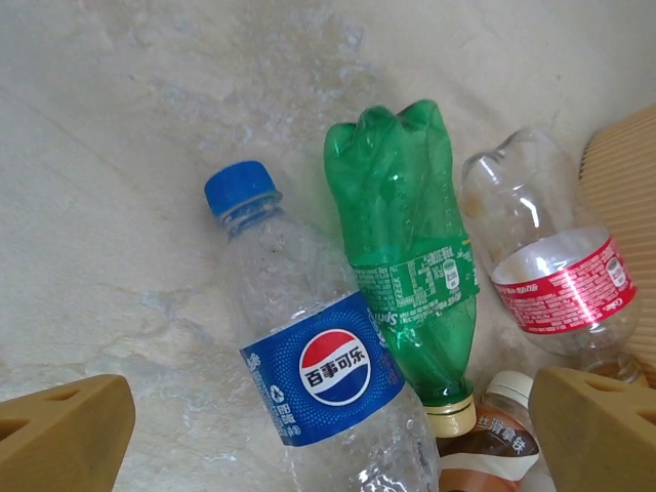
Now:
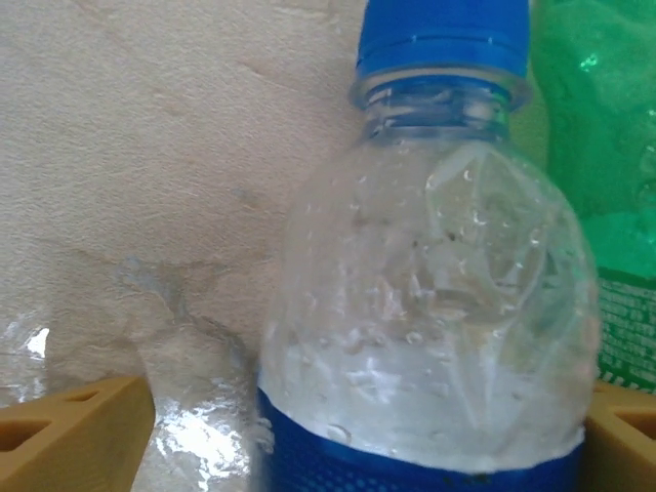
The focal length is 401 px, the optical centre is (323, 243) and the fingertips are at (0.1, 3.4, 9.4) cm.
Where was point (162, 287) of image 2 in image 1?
[161, 303]
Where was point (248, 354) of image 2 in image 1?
[207, 337]
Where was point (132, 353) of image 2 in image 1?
[145, 340]
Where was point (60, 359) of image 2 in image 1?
[108, 345]
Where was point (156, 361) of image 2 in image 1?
[158, 344]
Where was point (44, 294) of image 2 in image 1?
[100, 311]
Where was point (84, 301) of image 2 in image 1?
[121, 314]
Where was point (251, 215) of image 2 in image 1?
[204, 264]
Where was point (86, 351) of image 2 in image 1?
[121, 340]
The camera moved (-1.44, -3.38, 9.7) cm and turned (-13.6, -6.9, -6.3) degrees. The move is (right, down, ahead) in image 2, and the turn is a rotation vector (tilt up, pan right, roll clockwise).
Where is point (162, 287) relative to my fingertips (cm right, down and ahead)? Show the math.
In image 1: (161, 303)
Lens distortion: small
Without the rotation = (161, 303) rotated by (13.6, 6.9, 6.3) degrees = (215, 192)
Shift in y = 192 - 287 = -95 px
Pixels from centre = 192 - 243 = -51 px
Depth = (focal length × move down - pixels from centre × move ahead) / shift = (401 × (-3.38) - (-51) × 9.7) / (-95) = (-1355.38 - (-494.7)) / (-95) = -860.68 / (-95) = 9.1 cm
Right of the camera = (x - centre x) × depth / focal length = (162 - 323) × 9.1 / 401 = -3.7 cm
Down from the camera = (y - centre y) × depth / focal length = (287 - 243) × 9.1 / 401 = 1.0 cm
Offset = (right, down, depth) - fingertips = (-3.7, 1.0, 9.1) - (0.1, 3.4, 9.4) = (-3.8, -2.4, -0.3) cm
Between the fingers? no
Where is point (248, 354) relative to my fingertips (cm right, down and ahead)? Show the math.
In image 1: (207, 337)
Lens distortion: small
Without the rotation = (207, 337) rotated by (13.6, 6.9, 6.3) degrees = (256, 229)
Shift in y = 229 - 354 = -125 px
Pixels from centre = 229 - 243 = -14 px
Depth = (focal length × move down - pixels from centre × move ahead) / shift = (401 × (-3.38) - (-14) × 9.7) / (-125) = (-1355.38 - (-135.8)) / (-125) = -1219.58 / (-125) = 9.8 cm
Right of the camera = (x - centre x) × depth / focal length = (248 - 323) × 9.8 / 401 = -1.8 cm
Down from the camera = (y - centre y) × depth / focal length = (354 - 243) × 9.8 / 401 = 2.7 cm
Offset = (right, down, depth) - fingertips = (-1.8, 2.7, 9.8) - (0.1, 3.4, 9.4) = (-1.9, -0.7, 0.4) cm
Between the fingers? maybe
